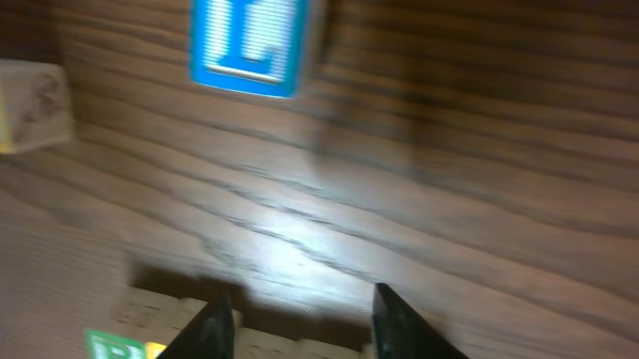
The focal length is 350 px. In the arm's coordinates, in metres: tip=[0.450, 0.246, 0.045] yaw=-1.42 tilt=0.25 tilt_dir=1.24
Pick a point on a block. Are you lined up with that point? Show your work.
Block: pixel (13, 106)
Where the gripper would land: (321, 238)
Offset right in the image ≈ -0.108 m
Offset up in the image ≈ 0.053 m
Image right, in the arm's axes = (cos(yaw), sin(yaw)) = (cos(-1.42), sin(-1.42)) = (0.150, -0.989)
Image up, in the arm's axes = (-sin(yaw), cos(yaw)) = (0.989, 0.150)
Move = offset right · image right + offset up · image up = -0.108 · (0.150, -0.989) + 0.053 · (0.989, 0.150) = (0.036, 0.115) m
New position = tip + move = (0.450, 0.246) + (0.036, 0.115) = (0.486, 0.361) m
Distance to move = √(0.036² + 0.115²) = 0.121 m
Lined up (within 0.02 m)? 0.121 ≥ 0.02, so no
